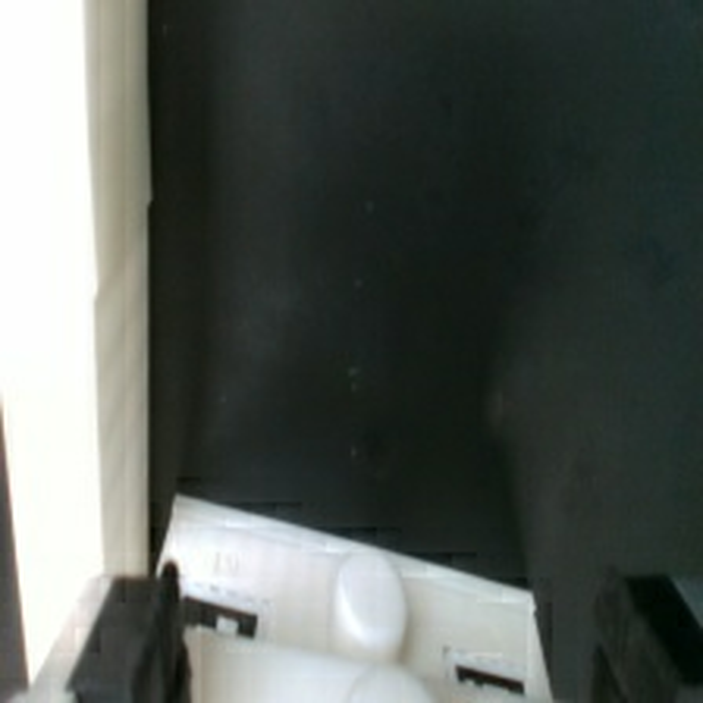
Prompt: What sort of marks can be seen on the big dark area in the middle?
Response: A few small pale specks

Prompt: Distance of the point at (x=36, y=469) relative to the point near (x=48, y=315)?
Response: 23 mm

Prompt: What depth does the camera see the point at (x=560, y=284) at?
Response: 128 mm

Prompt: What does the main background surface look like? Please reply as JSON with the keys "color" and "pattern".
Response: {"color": "black", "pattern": "mostly plain"}

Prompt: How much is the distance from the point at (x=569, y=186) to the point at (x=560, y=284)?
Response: 15 mm

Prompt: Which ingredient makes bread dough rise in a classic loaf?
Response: Yeast

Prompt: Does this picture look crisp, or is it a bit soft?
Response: Soft and blurry

